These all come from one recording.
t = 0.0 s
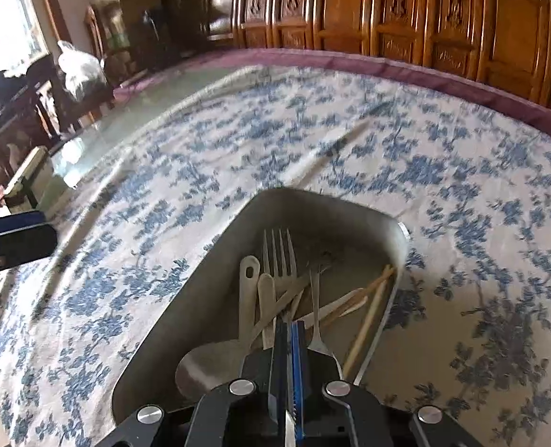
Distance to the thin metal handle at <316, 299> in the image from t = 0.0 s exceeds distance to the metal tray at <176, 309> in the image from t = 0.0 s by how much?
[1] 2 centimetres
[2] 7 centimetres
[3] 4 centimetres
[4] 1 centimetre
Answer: 3
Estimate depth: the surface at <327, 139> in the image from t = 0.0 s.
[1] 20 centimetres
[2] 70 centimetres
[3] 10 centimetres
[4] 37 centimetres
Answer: 4
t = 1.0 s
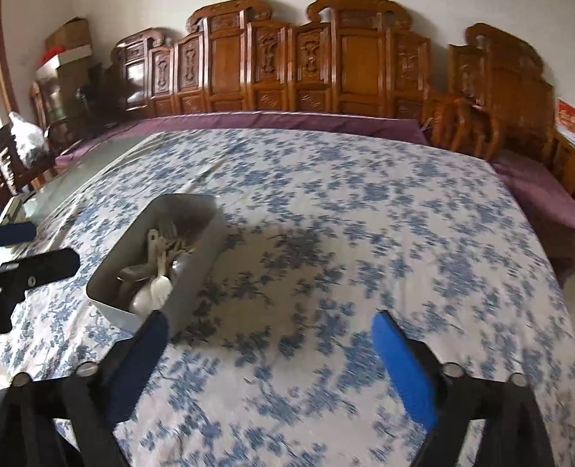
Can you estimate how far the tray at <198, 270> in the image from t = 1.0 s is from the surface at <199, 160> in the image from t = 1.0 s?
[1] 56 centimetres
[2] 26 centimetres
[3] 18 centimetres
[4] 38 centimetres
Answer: 4
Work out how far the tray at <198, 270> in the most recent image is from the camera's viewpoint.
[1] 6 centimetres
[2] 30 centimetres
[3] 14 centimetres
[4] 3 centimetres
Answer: 2
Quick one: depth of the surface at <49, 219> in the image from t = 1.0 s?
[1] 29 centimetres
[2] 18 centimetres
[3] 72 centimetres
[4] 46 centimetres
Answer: 4
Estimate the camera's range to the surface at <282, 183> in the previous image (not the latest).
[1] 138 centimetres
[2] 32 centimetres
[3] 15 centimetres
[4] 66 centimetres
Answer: 2
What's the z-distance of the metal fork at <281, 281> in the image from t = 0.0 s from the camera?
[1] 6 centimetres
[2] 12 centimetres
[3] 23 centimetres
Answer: 3
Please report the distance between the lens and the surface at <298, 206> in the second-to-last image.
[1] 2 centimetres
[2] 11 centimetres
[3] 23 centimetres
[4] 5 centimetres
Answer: 3
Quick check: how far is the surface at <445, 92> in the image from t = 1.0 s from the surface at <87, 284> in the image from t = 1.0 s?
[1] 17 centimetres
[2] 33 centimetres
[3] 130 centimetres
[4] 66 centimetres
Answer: 3
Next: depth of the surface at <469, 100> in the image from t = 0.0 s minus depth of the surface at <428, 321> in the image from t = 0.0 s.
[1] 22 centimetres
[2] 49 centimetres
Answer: 2
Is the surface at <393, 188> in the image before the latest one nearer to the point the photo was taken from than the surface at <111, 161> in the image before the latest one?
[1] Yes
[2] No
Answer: 1
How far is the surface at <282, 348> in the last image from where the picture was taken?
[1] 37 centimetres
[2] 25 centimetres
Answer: 2
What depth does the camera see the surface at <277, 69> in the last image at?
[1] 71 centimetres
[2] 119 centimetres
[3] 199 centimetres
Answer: 2
